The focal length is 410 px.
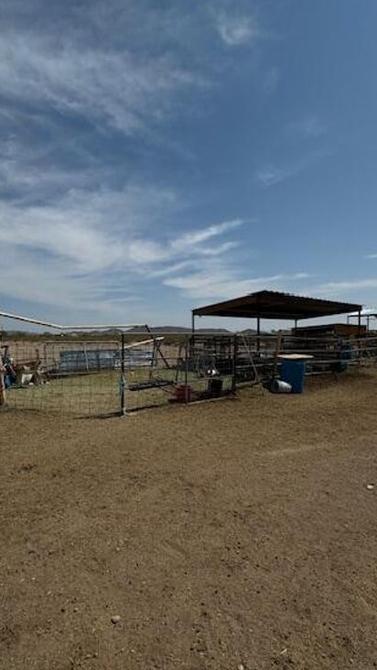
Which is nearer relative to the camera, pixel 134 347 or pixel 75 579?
pixel 75 579

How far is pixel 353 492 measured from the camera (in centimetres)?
486

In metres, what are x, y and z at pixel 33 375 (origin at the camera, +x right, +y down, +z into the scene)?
(-5.64, 1.51, 14.66)

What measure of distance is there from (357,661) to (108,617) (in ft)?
5.03

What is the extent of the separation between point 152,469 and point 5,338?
60.9m

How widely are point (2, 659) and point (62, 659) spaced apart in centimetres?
34

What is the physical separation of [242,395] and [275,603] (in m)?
8.64

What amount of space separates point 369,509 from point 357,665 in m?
2.32

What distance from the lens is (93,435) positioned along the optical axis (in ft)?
24.3

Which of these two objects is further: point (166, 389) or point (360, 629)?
point (166, 389)

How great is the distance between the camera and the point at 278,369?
13.8m

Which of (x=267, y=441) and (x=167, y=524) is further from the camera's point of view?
(x=267, y=441)

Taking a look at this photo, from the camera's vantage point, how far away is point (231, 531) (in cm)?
386

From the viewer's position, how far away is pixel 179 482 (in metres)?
5.10

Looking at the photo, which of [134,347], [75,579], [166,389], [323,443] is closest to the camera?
[75,579]

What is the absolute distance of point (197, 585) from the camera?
3.02 meters

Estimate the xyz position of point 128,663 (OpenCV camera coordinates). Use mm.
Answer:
(-343, 1881, 2291)

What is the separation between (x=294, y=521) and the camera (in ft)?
13.4

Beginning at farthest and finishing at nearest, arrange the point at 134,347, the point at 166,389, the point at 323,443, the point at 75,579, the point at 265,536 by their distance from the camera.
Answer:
the point at 134,347 → the point at 166,389 → the point at 323,443 → the point at 265,536 → the point at 75,579

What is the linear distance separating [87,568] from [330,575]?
191cm

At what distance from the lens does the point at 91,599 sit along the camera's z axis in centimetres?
283

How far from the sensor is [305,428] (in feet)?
26.4

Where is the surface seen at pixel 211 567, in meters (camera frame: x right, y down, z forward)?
(0.19, 1.88, 3.26)
